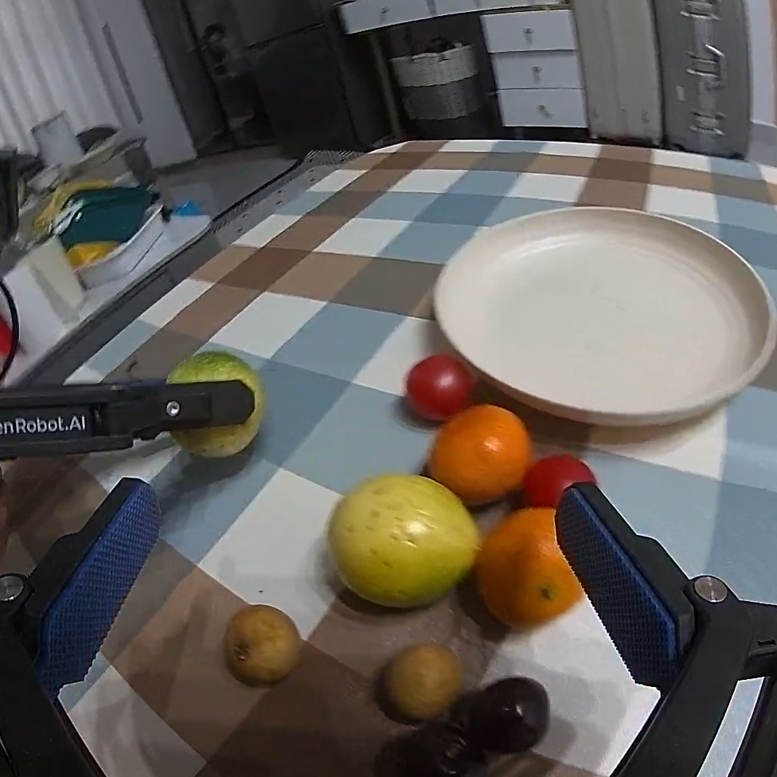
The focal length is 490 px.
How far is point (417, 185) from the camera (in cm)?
48.4
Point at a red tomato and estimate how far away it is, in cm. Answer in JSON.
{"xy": [437, 387], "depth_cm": 21.9}
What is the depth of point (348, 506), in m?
0.157
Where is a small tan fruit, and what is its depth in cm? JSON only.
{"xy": [260, 642], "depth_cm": 14.2}
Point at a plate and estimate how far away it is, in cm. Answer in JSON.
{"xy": [596, 314], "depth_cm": 25.9}
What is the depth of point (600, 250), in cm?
30.0
